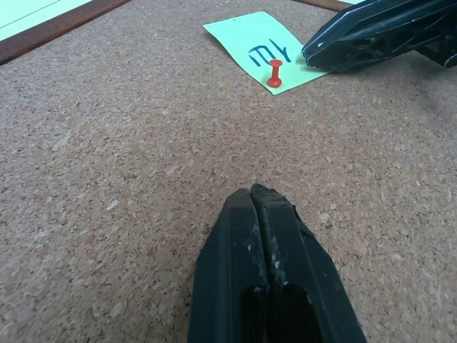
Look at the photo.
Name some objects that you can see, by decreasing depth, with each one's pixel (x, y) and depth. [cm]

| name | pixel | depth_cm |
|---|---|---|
| green paper note | [253, 39] | 18.2 |
| red push pin | [274, 81] | 15.1 |

